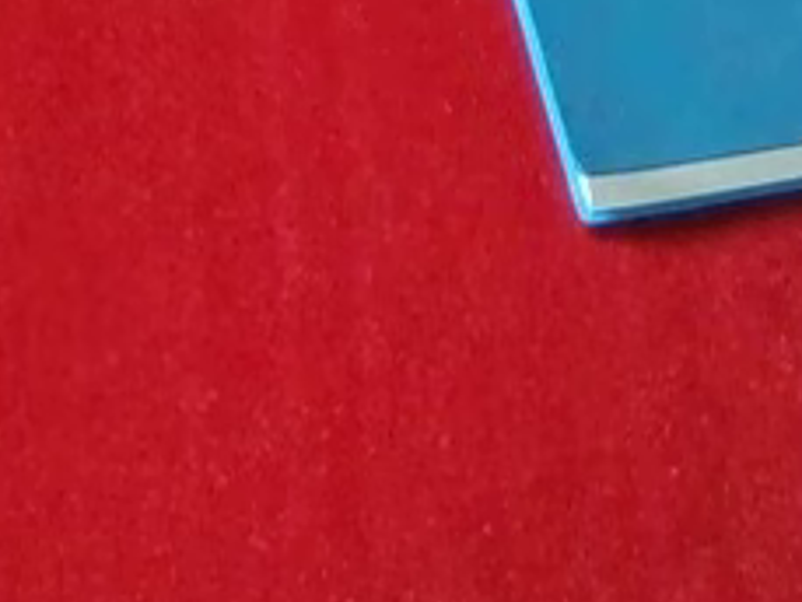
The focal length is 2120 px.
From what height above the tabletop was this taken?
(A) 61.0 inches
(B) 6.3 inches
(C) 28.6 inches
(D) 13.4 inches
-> (D) 13.4 inches
